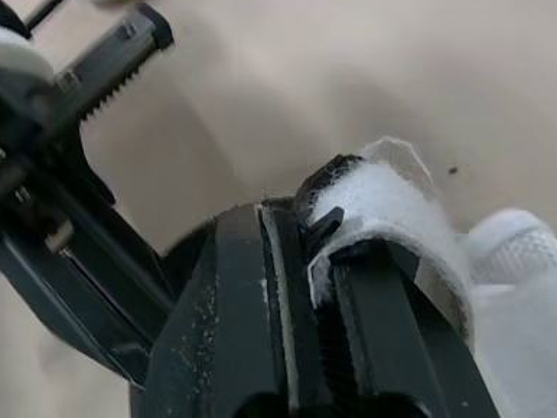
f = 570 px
What distance separates pixel (85,392) from the camera?
(1) 6.0 in (2) 9.2 in
1
what's the real distance pixel (85,392) to pixel (78,97)
(1) 4.4 in (2) 3.1 in
2
Tell me the distance from the viewpoint to pixel (279,205).
(1) 10.1 in (2) 3.3 in (3) 5.8 in (4) 17.7 in
2
What is the Euclidean distance between pixel (487,130) and pixel (279,205)?
(1) 1.7 in (2) 3.3 in
2
